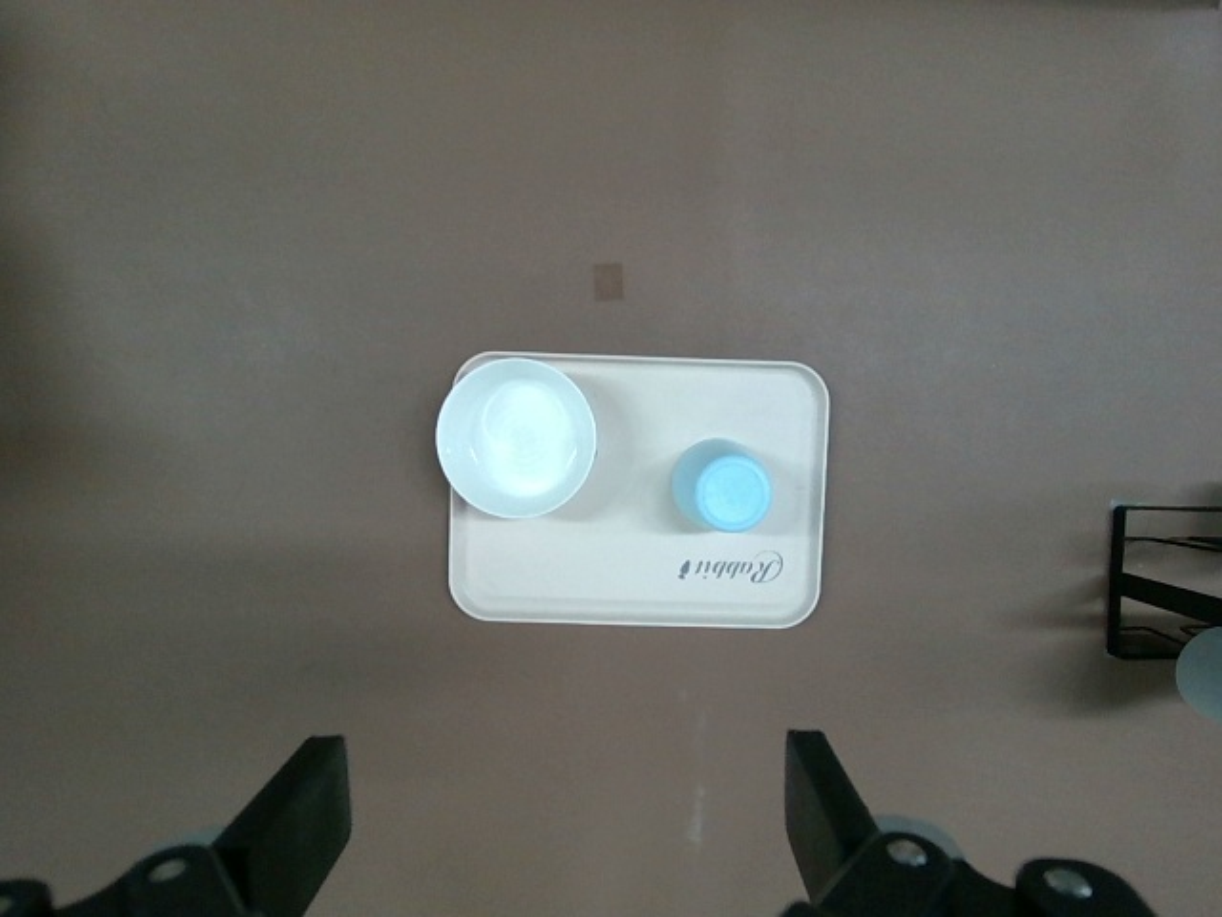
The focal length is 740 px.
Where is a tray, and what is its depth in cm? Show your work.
Pixel: (613, 558)
Edge pixels: (633, 623), (643, 358)
Size in the image = sqrt((643 - 633)**2 + (623 - 358)**2) = 265 px
Real size ~ 22.0 cm
Depth = focal length * real size / size in the image = 740 * 22.0 / 265 = 61.4 cm
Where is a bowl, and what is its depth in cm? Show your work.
Pixel: (516, 421)
Edge pixels: (515, 358), (515, 518)
Size in the image = 518 - 358 = 160 px
Real size ~ 12.4 cm
Depth = focal length * real size / size in the image = 740 * 12.4 / 160 = 57.4 cm
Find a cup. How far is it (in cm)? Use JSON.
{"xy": [718, 482], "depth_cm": 52.1}
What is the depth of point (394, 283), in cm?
59.8
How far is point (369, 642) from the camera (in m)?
0.615
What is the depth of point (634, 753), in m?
0.625
